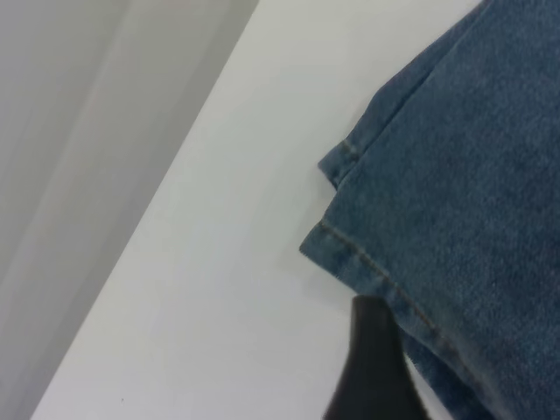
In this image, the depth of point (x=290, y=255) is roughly 25.5 centimeters.
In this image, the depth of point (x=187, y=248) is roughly 28.5 centimeters.
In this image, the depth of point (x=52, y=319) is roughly 34.8 centimeters.
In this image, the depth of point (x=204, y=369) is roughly 27.1 centimeters.
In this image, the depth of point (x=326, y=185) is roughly 25.1 centimeters.
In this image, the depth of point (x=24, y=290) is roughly 34.0 centimeters.
